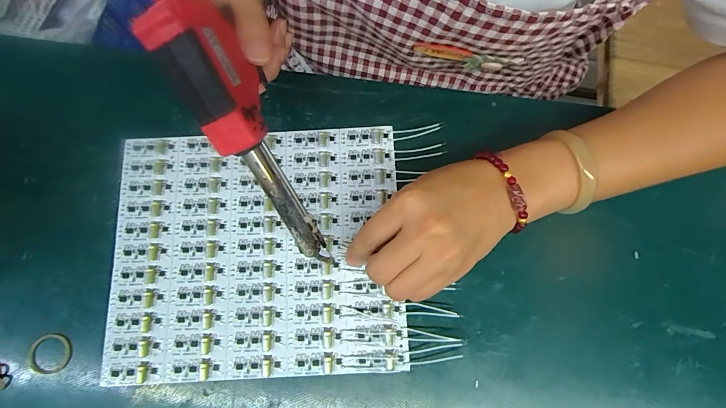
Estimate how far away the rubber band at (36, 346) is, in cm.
26.3
